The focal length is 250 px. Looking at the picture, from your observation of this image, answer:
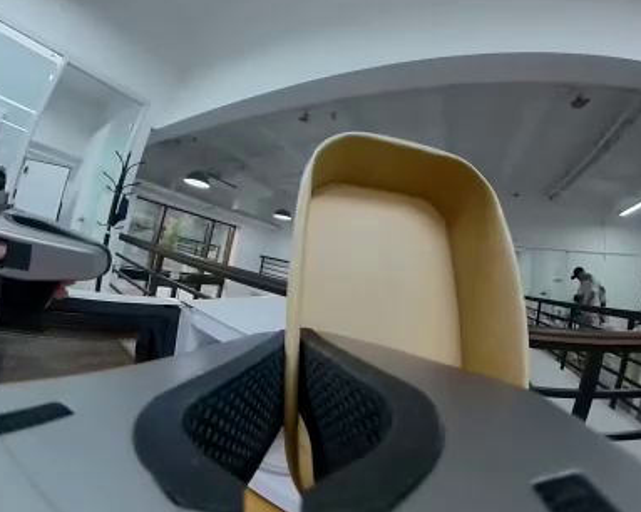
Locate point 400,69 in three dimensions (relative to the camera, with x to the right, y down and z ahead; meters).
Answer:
(0.422, -0.906, 1.027)

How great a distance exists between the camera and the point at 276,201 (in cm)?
578.7

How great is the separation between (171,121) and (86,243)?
2456mm

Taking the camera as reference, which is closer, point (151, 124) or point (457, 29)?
point (457, 29)

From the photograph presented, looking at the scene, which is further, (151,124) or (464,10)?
(151,124)

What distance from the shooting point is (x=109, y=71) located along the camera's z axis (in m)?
1.471

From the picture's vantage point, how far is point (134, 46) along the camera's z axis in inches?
61.85

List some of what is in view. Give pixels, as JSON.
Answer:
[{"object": "container", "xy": [407, 266]}]

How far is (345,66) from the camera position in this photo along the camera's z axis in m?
1.130

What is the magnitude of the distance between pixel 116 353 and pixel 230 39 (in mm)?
2618

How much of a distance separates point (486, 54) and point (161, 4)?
10.045ft

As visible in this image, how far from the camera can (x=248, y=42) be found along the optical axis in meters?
1.583

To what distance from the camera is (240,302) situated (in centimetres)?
50.5

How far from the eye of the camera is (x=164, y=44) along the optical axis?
1.819 meters

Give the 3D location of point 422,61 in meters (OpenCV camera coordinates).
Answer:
(0.507, -0.895, 0.943)

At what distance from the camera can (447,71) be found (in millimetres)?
965

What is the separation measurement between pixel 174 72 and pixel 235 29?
85.6 centimetres

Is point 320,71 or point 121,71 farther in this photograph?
point 121,71
